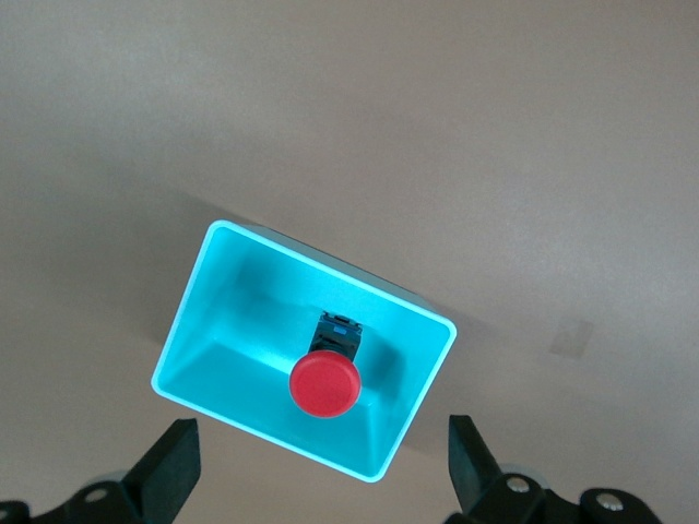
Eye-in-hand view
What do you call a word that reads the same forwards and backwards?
It is called a palindrome.
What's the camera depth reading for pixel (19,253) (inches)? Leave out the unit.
11.8
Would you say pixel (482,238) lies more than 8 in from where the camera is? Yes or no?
yes
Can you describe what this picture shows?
A bright blue rectangular container sits on a plain greyish surface with a red-topped black push button inside it, and two black gripper fingers show at the bottom edge.
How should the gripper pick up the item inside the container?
Grip it gently by its sides and lift it straight up, without pressing down on its round top.
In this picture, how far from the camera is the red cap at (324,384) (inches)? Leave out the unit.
8.9
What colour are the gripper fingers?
The gripper fingers are black.
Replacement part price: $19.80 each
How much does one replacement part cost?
$19.80
